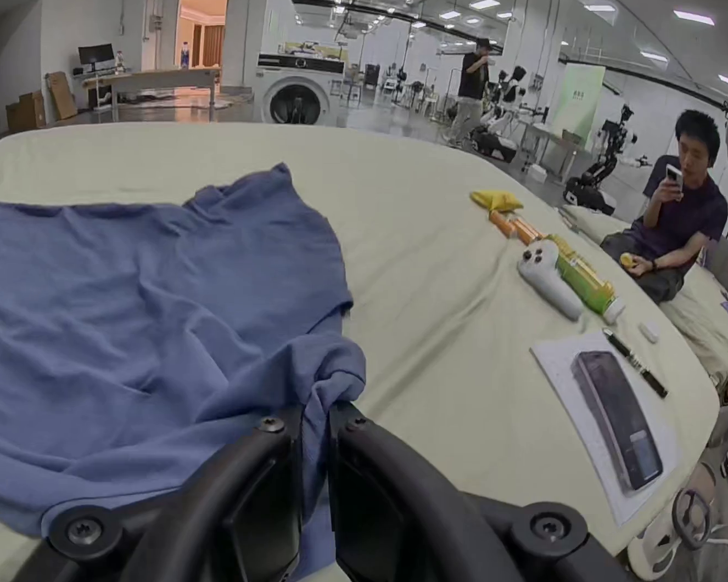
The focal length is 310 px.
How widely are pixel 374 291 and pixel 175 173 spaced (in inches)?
16.74

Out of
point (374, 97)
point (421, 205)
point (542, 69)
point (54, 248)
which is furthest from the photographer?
point (374, 97)

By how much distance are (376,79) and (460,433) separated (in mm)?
8144

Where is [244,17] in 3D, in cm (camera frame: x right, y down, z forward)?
(-223.6, -552.1, 431.9)

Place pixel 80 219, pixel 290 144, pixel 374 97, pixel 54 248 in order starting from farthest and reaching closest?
pixel 374 97
pixel 290 144
pixel 80 219
pixel 54 248

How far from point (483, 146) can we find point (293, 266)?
4.85m

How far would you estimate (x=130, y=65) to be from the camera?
3.82m

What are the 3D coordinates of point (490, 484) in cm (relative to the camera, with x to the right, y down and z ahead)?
(10.0, 14.7, 19.9)

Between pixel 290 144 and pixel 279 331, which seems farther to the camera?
pixel 290 144

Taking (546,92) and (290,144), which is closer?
(290,144)

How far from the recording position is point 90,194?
1.169 ft

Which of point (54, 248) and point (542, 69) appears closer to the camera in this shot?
point (54, 248)

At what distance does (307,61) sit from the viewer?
1622 mm

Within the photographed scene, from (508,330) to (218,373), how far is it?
29.6 cm

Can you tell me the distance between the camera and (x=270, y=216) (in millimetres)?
373

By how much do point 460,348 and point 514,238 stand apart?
0.34m

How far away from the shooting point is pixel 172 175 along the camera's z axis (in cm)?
45.3

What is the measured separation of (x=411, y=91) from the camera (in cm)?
676.7

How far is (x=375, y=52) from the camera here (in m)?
6.04

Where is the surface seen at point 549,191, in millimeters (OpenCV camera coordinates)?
(2536, -1276, 3630)

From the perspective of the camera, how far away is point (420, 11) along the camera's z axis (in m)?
5.63

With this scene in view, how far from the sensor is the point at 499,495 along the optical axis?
0.19 metres

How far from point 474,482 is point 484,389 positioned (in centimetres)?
8.9
